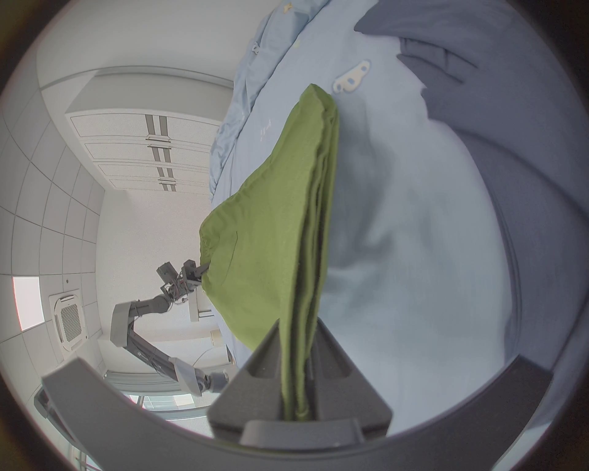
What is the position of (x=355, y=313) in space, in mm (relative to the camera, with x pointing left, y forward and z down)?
(-50, 116, 62)

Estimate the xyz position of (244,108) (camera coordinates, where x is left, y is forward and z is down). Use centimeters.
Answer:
(17.0, 43.9, -43.4)

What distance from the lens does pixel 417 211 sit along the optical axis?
8.2 centimetres

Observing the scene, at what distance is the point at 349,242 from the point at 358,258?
0.61 inches

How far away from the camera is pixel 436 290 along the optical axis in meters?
0.07

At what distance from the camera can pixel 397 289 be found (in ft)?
0.30

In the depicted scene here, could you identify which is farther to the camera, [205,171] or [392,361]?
[205,171]

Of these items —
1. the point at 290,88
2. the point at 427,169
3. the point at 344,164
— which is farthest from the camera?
the point at 290,88

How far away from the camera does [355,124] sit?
120 millimetres

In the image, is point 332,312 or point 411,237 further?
point 332,312

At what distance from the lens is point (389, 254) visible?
0.10 meters

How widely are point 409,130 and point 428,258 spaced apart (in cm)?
8.6

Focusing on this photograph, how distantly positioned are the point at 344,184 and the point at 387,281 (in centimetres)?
8.6

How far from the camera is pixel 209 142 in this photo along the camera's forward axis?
1229 millimetres

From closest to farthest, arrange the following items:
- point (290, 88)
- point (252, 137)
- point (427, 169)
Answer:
point (427, 169) → point (290, 88) → point (252, 137)

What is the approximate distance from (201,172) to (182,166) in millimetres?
238

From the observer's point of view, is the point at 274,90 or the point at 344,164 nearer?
the point at 344,164

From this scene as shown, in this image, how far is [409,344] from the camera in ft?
0.25

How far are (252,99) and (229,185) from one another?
12.46 inches

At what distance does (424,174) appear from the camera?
3.05 inches

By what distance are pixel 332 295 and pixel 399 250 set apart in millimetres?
71

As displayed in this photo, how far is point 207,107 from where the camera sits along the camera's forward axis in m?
0.96

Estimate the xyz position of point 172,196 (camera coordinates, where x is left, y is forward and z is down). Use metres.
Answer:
(1.966, 2.153, -0.638)
